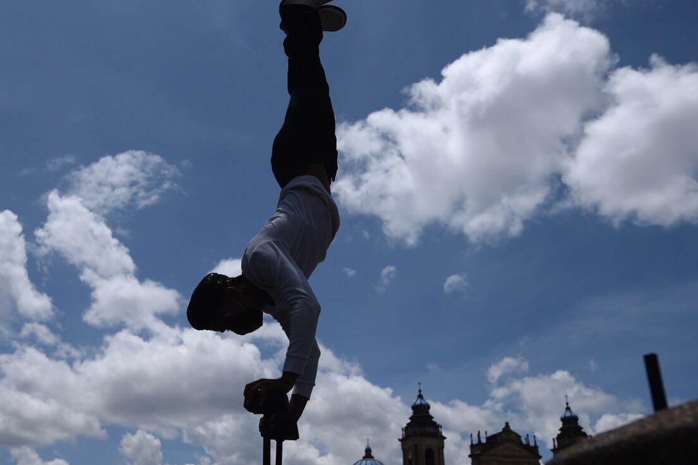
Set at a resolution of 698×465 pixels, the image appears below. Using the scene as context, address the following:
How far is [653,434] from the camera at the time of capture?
3.63 ft

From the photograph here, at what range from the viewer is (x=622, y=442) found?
45.3 inches

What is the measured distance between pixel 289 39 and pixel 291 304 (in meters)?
1.58

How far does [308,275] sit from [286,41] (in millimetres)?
1276

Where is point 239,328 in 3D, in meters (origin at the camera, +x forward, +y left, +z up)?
(2.97, 0.49, -0.43)

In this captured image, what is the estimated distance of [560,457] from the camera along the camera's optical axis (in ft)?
4.29

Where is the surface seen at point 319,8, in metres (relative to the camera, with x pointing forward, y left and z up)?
(3.73, 0.17, 1.21)

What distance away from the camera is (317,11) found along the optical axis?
365 centimetres

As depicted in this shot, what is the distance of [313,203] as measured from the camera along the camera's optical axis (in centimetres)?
310

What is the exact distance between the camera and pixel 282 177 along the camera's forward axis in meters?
3.29

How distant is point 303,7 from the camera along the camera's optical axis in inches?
140

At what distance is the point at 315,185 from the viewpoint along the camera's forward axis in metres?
3.13

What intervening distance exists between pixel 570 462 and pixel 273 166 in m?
2.34

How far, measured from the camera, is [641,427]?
1.15 metres

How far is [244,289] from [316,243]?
1.37ft

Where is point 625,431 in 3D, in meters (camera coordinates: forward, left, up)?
(1.18, -0.47, -0.34)
